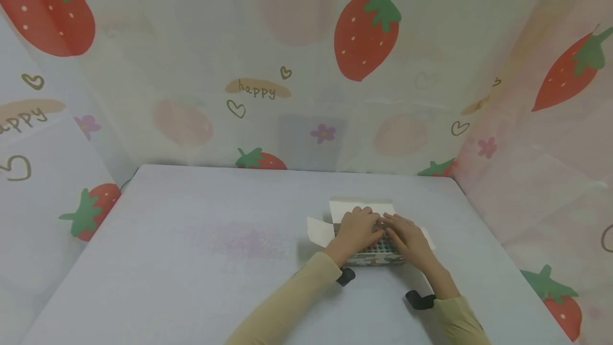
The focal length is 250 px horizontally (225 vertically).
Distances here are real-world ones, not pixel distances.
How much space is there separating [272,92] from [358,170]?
1.289ft

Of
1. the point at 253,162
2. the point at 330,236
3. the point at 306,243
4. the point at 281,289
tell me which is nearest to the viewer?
the point at 281,289

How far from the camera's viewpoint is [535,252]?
57.0 cm

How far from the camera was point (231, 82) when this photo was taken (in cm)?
57.4

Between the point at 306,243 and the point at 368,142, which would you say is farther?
the point at 368,142

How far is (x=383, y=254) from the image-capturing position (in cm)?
53.8

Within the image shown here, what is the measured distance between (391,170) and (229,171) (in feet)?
1.726

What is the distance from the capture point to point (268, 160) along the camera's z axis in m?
0.760

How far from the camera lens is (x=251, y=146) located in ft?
2.353

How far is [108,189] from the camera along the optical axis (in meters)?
0.630

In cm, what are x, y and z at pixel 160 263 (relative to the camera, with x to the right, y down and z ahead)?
(-31.9, 21.6, 52.5)

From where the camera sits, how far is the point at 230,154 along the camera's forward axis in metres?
0.750

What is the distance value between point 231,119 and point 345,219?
0.413 meters

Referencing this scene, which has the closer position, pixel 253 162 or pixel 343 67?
pixel 343 67

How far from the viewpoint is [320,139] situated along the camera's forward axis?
69.7 cm

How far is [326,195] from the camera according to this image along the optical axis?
749mm

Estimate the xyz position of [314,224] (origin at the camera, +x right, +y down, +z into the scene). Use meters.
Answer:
(0.010, 0.123, 0.522)

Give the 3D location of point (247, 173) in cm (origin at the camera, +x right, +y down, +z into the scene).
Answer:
(-20.2, 0.3, 79.9)

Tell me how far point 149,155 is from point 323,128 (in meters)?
0.520

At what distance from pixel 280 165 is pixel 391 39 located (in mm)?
464

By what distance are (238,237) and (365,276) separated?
0.309 meters

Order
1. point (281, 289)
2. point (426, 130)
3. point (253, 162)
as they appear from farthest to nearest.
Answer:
point (253, 162) > point (426, 130) > point (281, 289)

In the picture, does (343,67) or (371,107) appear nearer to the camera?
(343,67)
